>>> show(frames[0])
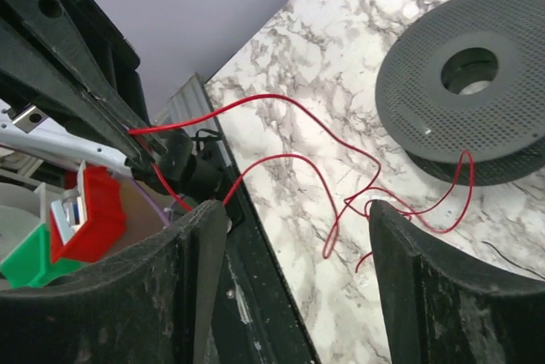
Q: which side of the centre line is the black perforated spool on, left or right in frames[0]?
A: right
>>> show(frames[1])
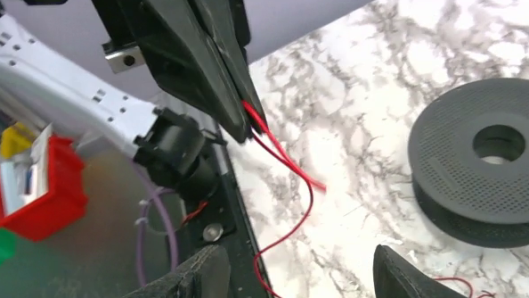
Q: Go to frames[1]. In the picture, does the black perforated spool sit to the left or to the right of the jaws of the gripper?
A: right
